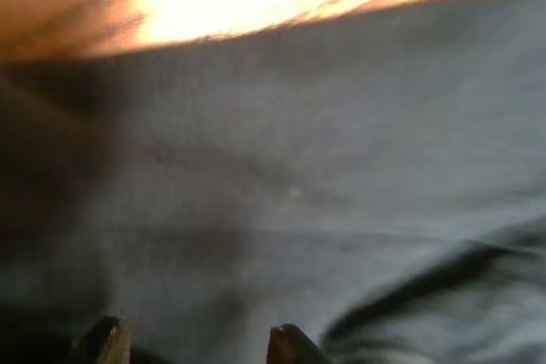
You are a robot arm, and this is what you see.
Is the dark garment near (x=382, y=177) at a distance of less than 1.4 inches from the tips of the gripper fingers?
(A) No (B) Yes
A

